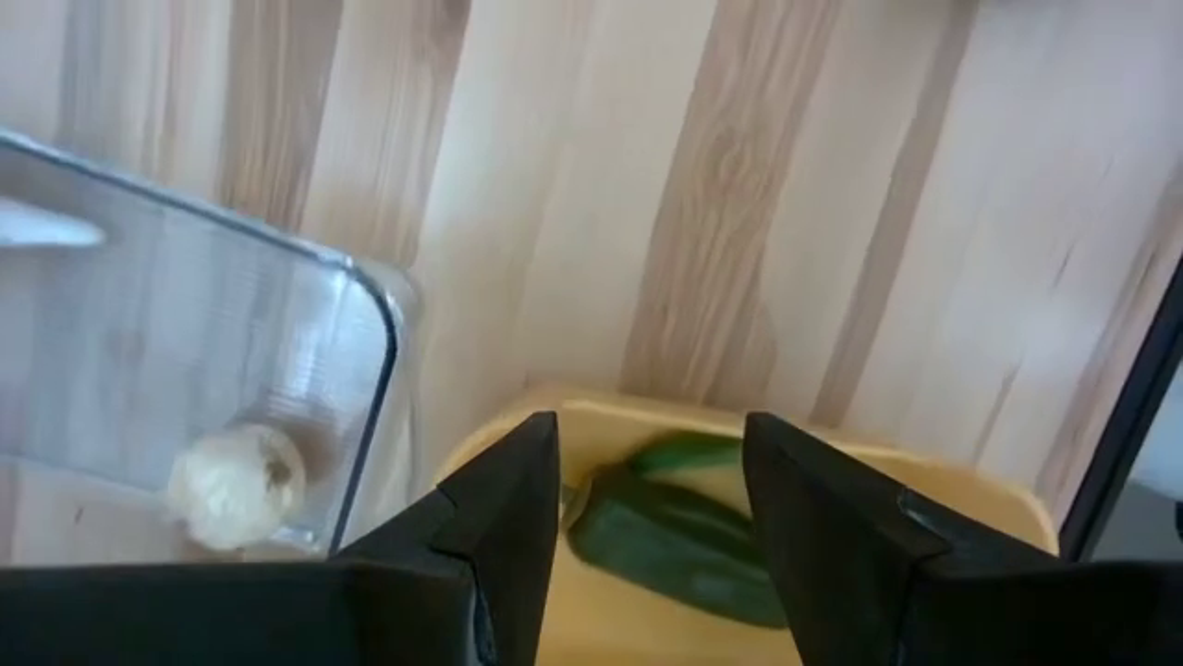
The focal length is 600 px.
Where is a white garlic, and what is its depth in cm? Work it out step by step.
Position in the image: (235, 481)
Endpoints: (219, 433), (254, 542)
Size in the image = √((254 − 219)² + (542 − 433)²) = 114 px
Physical size ≈ 4.0 cm
Depth = focal length × physical size / size in the image = 600 × 4.0 / 114 = 21.1 cm
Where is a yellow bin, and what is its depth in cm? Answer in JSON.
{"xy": [610, 626], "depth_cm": 26.7}
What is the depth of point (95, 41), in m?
0.207
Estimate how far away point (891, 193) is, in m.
0.245
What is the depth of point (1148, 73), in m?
0.245
